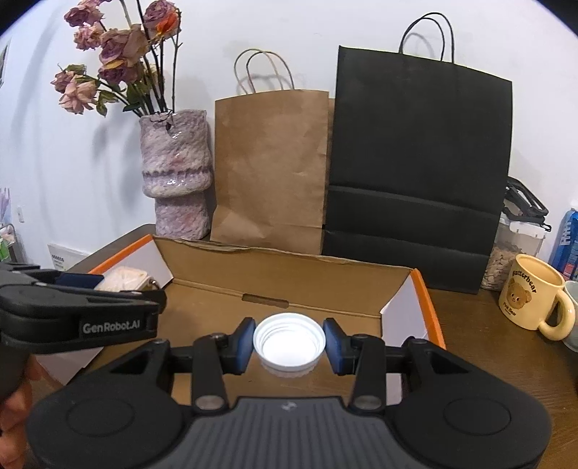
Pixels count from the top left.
Depth reading at point [254, 185]? In inches, please. -> About 16.8 in
Depth reading at point [274, 356]? In inches, please. -> About 4.9 in
What's the depth of point [249, 152] in this frame? In inches, please. -> About 16.3 in
Tell me how far into the scene point [91, 141] sits, measured from the camera. In inches, please. -> About 22.0 in
Which of point [223, 292] or point [274, 406] is the shorter distance from the camera? -> Point [274, 406]
Tell me the distance from the camera to point [512, 176]. In inches, please. -> About 13.8 in
